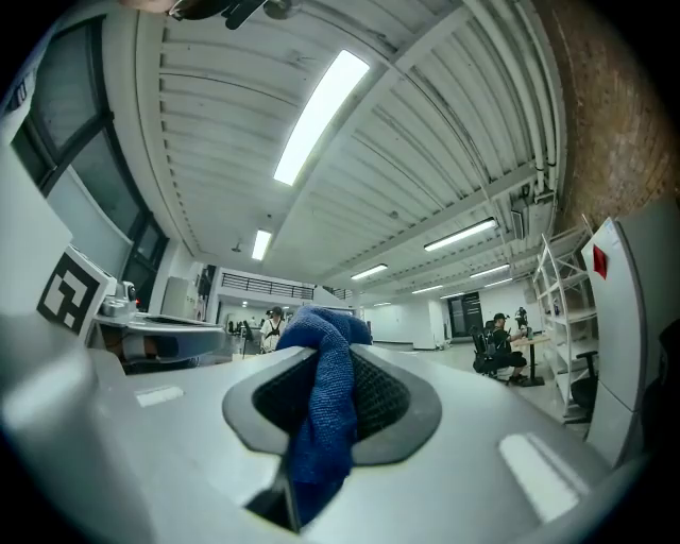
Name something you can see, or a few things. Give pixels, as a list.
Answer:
- blue cloth [324,403]

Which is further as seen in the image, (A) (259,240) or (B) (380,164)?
(A) (259,240)

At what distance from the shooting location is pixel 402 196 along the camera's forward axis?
1912 millimetres

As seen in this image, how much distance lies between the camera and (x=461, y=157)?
1.27 meters

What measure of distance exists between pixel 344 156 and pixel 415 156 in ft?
2.42

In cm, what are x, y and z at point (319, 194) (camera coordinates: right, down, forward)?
(-24.7, -91.7, 193.4)

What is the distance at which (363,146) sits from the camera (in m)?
1.31

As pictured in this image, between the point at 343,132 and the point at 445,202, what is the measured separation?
5.682 feet

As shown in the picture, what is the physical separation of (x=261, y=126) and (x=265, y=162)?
0.40 meters

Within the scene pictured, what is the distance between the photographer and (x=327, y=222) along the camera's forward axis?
2488mm

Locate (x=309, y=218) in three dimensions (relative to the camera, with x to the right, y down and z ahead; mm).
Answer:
(-445, -746, 2385)

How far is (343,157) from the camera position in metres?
1.44

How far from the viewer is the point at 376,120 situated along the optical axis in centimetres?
106.4

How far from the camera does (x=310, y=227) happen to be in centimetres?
262.6

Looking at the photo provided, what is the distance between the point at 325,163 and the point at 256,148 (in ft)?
2.39

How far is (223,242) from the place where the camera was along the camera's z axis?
3.04 meters

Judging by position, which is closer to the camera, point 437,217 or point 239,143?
point 239,143

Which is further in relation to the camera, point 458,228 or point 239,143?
point 458,228
